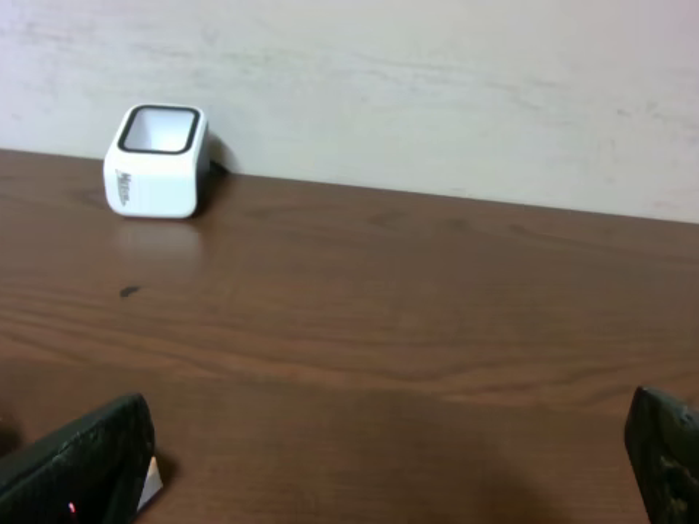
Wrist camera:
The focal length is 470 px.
The z-distance from the camera to the spot at pixel (377,451) is 27.8 cm.
In this photo, of the spot at pixel (174,383) and the spot at pixel (45,176), the more distant one is the spot at pixel (45,176).
Straight-line distance, the spot at pixel (99,368) to the spot at pixel (377,451): 19.1 cm.
The distance from the camera to the spot at pixel (267,434) comes out to 28.5 cm.
The estimated distance from the spot at pixel (335,460) to the spot at pixel (174,383) is 11.9 cm.
The photo places the spot at pixel (99,368) at a depth of 32.2 cm.
The depth at the spot at pixel (307,433) is 28.7 cm.
The photo places the spot at pixel (335,460) at a depth of 27.1 cm.
